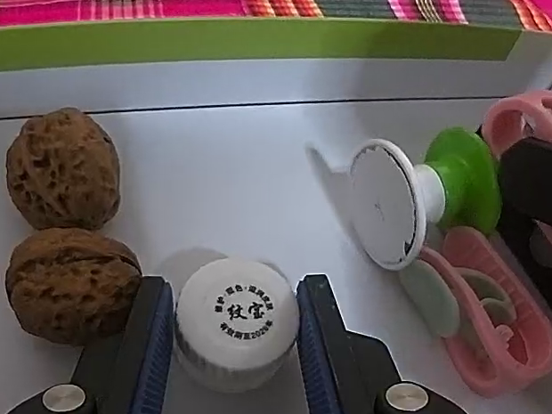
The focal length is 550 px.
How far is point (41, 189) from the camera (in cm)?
12.0
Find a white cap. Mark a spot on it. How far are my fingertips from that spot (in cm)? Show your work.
Where the fingertips would meet: at (233, 296), depth ~ 13.1 cm
White cap: at (237, 312), depth ~ 11.2 cm
Ahead = object depth - fingertip depth = 11.2 - 13.1 = -1.9 cm
Right of the fingertips ~ 0.1 cm
Down from the fingertips ~ -0.2 cm
Straight-line distance = sqrt(ahead**2 + right**2 + down**2) = sqrt((-1.9)**2 + 0.1**2 + (-0.2)**2) = 1.9 cm
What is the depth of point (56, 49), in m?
0.14
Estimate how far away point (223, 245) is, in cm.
14.2
